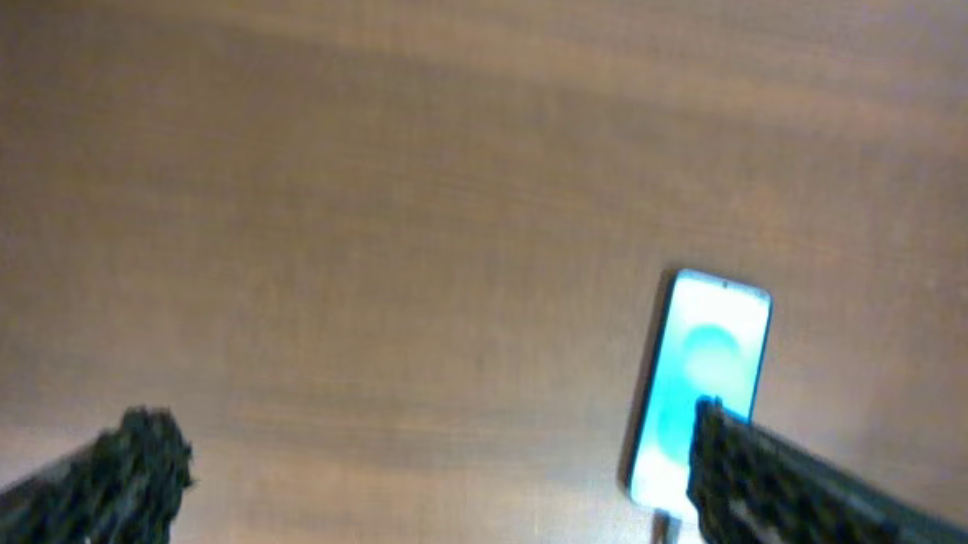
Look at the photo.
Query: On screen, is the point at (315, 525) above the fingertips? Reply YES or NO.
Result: NO
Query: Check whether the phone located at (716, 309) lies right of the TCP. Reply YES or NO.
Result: YES
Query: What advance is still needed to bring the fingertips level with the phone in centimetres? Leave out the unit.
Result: 24.8
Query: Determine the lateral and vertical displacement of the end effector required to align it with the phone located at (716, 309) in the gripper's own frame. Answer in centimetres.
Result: right 19.3 and down 13.0
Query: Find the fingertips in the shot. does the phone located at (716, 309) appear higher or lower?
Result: higher
